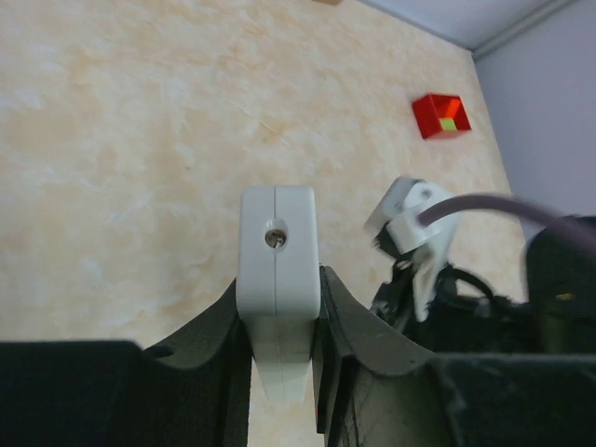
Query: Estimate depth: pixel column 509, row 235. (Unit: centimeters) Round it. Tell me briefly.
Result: The estimated depth of pixel column 509, row 235 from the camera is 72 centimetres.
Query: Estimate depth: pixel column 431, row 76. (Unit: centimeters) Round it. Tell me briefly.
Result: The estimated depth of pixel column 431, row 76 from the camera is 71 centimetres.
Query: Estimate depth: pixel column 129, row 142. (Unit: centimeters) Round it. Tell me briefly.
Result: The estimated depth of pixel column 129, row 142 from the camera is 35 centimetres.
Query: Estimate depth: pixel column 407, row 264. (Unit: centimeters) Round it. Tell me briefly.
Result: The estimated depth of pixel column 407, row 264 from the camera is 27 centimetres.
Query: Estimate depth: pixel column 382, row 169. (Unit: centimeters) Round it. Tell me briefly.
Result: The estimated depth of pixel column 382, row 169 from the camera is 55 centimetres.
